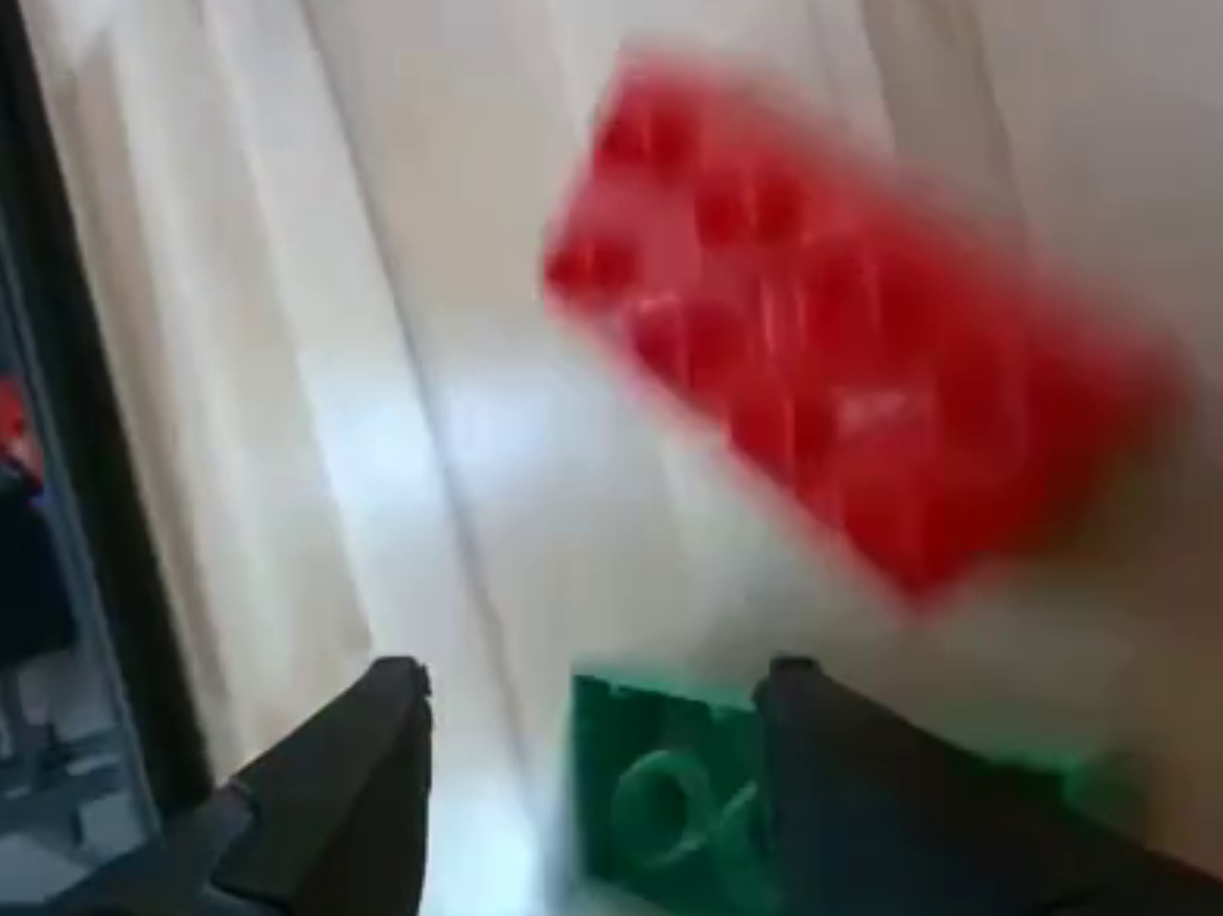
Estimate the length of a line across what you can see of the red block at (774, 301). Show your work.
True size ≈ 6.9 cm
Opposite edges: (581, 172), (1083, 507)
Size in pixels = √((1083 - 581)² + (507 - 172)²) = 604 px
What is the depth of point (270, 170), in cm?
20.7
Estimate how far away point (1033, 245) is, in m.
0.105
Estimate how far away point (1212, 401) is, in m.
0.096
